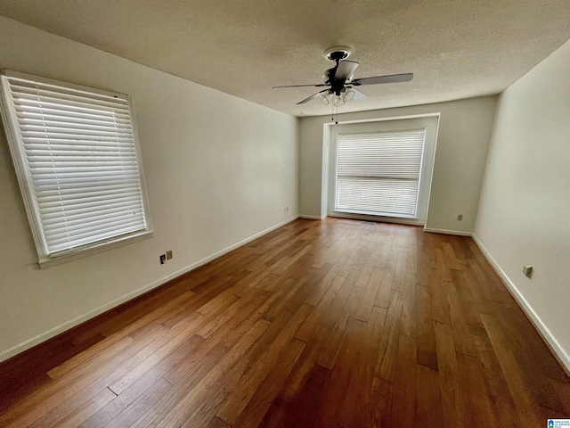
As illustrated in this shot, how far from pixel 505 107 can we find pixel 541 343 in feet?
10.1

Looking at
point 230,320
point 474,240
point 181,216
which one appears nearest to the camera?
point 230,320

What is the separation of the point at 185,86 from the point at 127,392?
9.50 ft

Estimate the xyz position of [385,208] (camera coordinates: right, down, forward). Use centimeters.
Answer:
(233, -13, 524)

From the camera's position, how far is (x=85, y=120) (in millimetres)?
1899

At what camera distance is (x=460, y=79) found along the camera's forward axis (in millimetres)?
2781

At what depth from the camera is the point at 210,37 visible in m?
1.74

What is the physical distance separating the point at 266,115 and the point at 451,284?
3.77 metres

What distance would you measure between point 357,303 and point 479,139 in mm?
3688

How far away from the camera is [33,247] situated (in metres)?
1.71

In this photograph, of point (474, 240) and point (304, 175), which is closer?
point (474, 240)

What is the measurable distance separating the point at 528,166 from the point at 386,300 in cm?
204

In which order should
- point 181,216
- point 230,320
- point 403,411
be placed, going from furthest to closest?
point 181,216 → point 230,320 → point 403,411

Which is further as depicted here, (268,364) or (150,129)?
(150,129)

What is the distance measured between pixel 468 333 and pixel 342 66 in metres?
2.45

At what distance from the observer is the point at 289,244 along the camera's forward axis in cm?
390

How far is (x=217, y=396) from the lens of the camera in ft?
4.53

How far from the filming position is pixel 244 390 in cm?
141

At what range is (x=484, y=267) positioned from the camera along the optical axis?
9.85 ft

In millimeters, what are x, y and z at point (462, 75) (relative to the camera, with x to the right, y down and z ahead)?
(2071, -1614, 2631)

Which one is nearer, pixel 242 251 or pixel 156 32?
pixel 156 32

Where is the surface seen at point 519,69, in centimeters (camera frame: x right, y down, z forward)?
(256, -157, 246)

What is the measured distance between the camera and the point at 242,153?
3.64 metres
